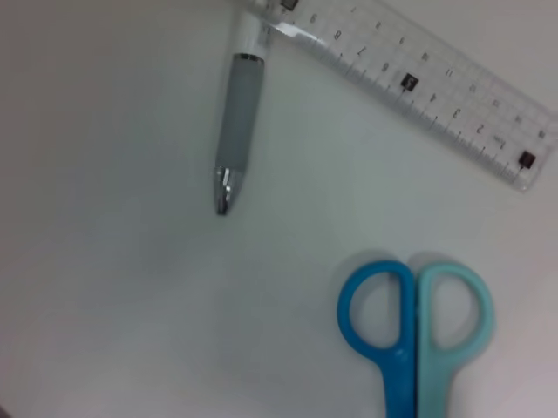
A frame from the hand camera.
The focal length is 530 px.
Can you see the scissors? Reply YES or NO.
YES.
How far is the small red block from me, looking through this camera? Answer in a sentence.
I can't answer that: there isn't a small red block in the photo.
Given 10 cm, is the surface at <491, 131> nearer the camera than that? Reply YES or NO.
NO.
